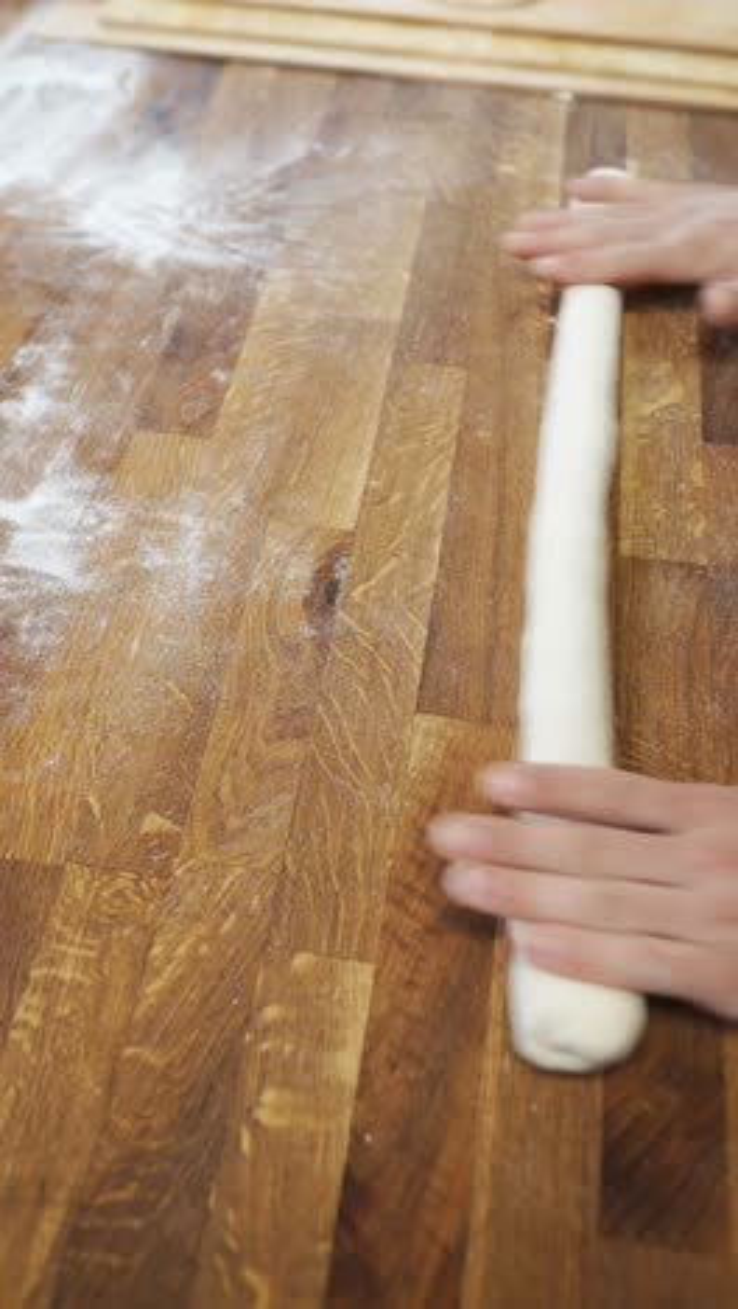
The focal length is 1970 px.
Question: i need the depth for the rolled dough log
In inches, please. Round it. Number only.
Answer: 28

